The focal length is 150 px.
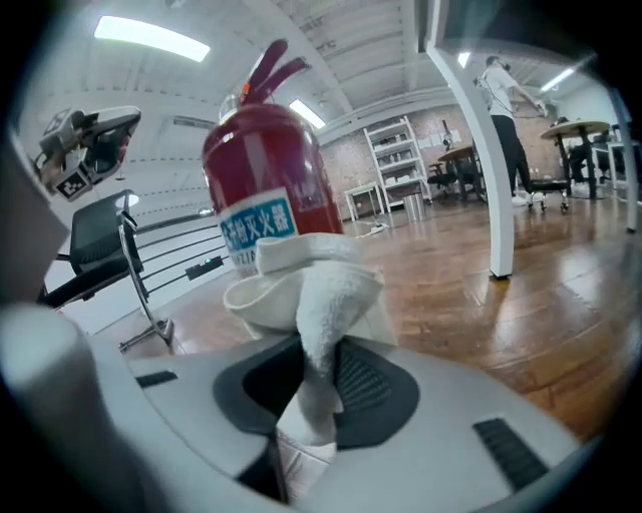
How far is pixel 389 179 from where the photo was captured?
3092 mm

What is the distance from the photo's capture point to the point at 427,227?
1.066m

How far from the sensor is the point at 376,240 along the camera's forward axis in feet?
3.866

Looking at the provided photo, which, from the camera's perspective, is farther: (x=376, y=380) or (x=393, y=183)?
(x=393, y=183)

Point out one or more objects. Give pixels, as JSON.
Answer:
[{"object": "black office chair", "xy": [109, 250]}, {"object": "bunched cloth", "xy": [322, 292]}, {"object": "extinguisher", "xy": [266, 169]}]

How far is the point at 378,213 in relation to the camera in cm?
388.2

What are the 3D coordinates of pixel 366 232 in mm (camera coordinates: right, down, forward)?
(523, -243, 1684)

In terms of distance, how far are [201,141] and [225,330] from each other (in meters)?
3.783

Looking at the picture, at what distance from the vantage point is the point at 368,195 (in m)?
3.892

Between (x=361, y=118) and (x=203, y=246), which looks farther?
(x=361, y=118)

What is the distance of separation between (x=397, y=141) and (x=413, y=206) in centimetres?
253.8

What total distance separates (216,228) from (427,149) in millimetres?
4948

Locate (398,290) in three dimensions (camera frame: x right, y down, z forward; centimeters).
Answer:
(26.1, 12.1, 47.0)

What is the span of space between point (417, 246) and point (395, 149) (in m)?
3.485

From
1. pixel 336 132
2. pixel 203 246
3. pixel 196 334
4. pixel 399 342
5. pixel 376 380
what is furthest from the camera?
pixel 336 132

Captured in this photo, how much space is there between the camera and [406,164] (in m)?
2.998

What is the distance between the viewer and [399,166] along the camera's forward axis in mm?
3070

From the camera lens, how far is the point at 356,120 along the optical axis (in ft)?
10.652
